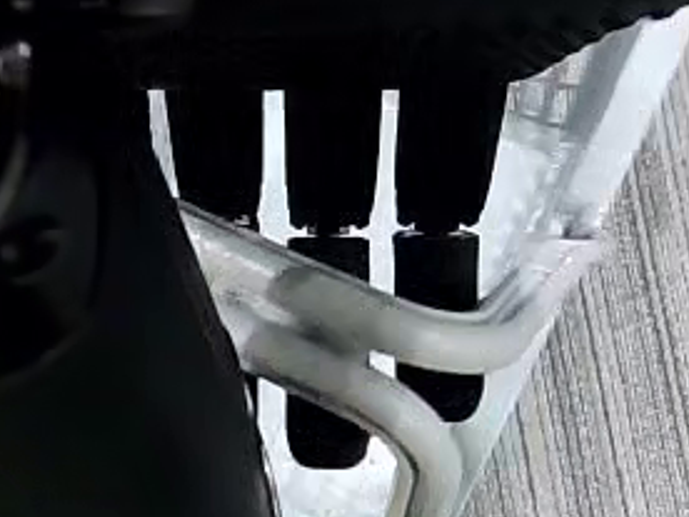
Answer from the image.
(1) Now find how far pixel column 602, row 343 is from pixel column 215, row 323. Measure in m.
Solution: ~0.616 m
(2) Which sits further from the lens, pixel column 288, row 365 or pixel column 602, row 343?
Solution: pixel column 602, row 343
(3) Which lies at the greater depth: pixel column 215, row 323 or pixel column 642, row 265?
Solution: pixel column 642, row 265
(4) camera to pixel column 258, row 343 distance pls
Measure in m.
Solution: ~0.108 m
(5) Calculate the distance from pixel column 635, row 360 to pixel column 627, row 241. Measure in m.
Solution: ~0.101 m
(6) From this vantage point, how far off is pixel column 635, row 360, in m?
Solution: ~0.636 m
